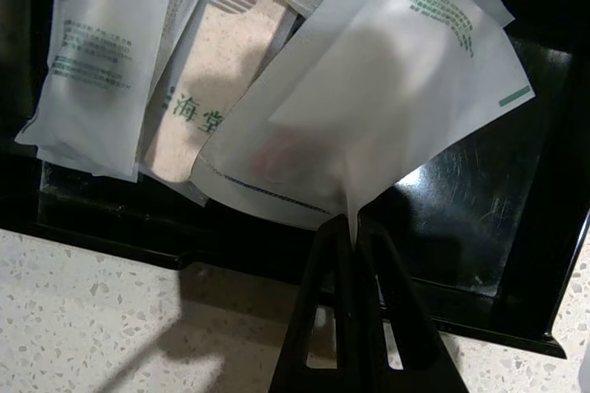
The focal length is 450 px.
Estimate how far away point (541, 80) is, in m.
0.170
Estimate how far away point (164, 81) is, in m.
0.169
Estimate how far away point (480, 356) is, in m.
0.199
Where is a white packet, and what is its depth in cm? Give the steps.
Pixel: (393, 74)
Edges: (298, 33), (398, 180)
Apparent size = sqrt((398 - 298)^2 + (180 - 33)^2) = 178 px
True size: about 5.5 cm
Distance from the camera = focal length * true size / apparent size = 450 * 5.5 / 178 = 13.9 cm
